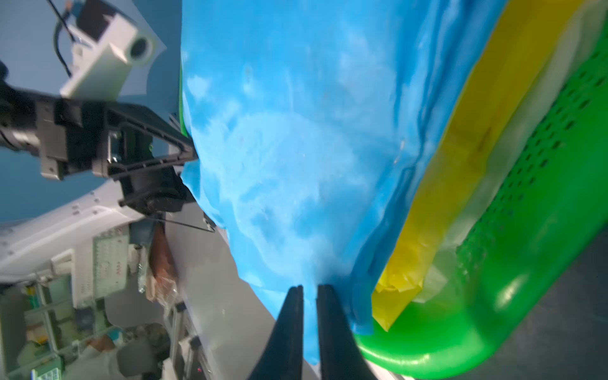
Quick one: in the hand's frame, is the basket @ <526, 230> up or down from the tool line, and how far? Up 35mm.
Could you tell me how far to the left or right the basket @ <526, 230> is from the fingers? Right 89mm.
tcp to the basket @ <526, 230> along the approach axis, how far 7mm.
